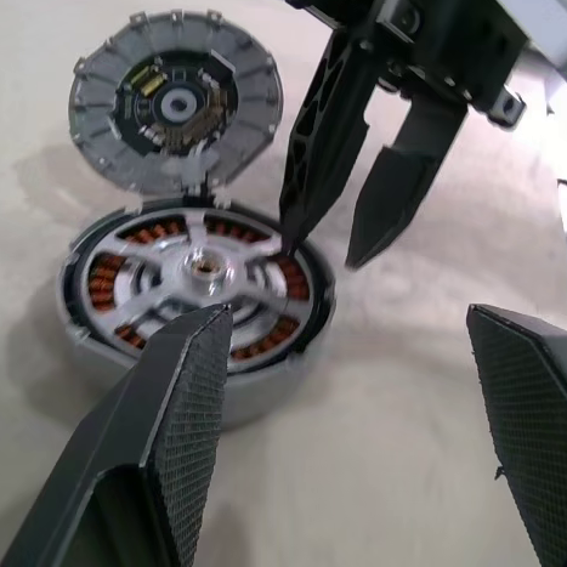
> Find the true width of the lid seen at 175,106. In mm, please. Leave out the unit.
79
> How far into the scene is the lid seen at 175,106, counting from the camera? In mm, please. Leave out the unit.
181
